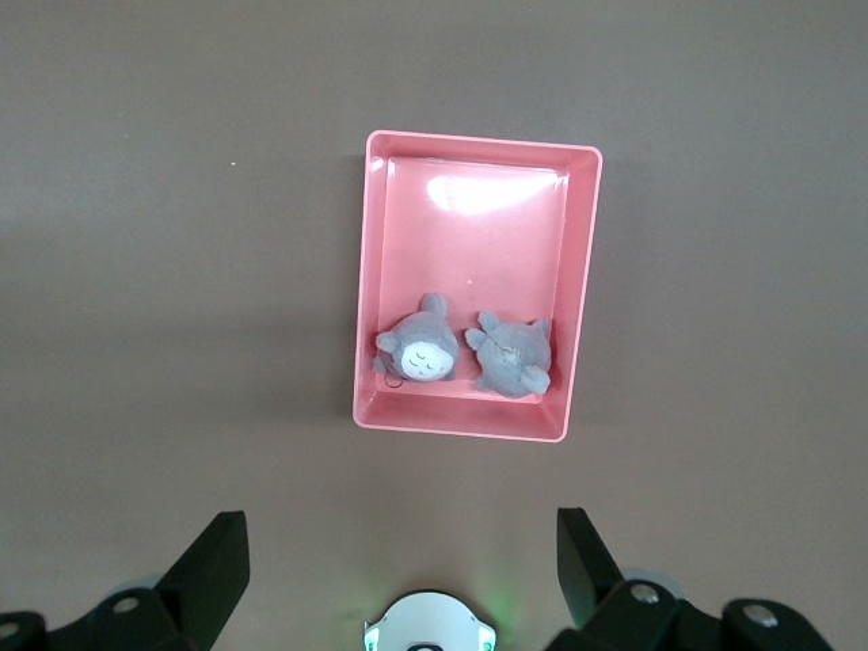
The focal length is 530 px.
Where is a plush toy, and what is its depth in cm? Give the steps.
Position in the image: (421, 349)
Edge pixels: (377, 337), (455, 337)
Size in the image = 455 - 377 = 78 px
Actual size ~ 9.1 cm
Distance = focal length * actual size / size in the image = 530 * 9.1 / 78 = 61.8 cm
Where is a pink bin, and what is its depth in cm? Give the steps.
Position in the image: (480, 223)
Edge pixels: (463, 435), (485, 140)
Size in the image = sqrt((485 - 463)**2 + (435 - 140)**2) = 296 px
Actual size ~ 32.5 cm
Distance = focal length * actual size / size in the image = 530 * 32.5 / 296 = 58.2 cm
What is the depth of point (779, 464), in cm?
69.4
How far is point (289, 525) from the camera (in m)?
0.729
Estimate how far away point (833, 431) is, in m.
0.683
